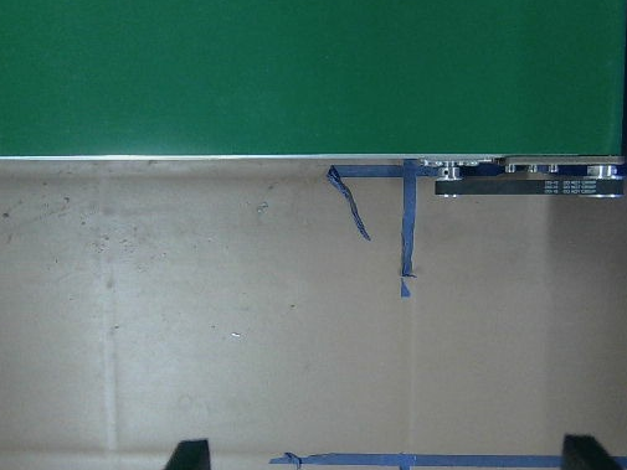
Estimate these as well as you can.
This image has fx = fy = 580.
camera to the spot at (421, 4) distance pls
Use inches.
14.9

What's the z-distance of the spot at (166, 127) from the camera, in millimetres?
396

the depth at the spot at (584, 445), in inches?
5.2

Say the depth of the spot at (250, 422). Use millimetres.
482

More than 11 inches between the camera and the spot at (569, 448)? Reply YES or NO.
NO

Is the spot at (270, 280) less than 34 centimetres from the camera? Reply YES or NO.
NO

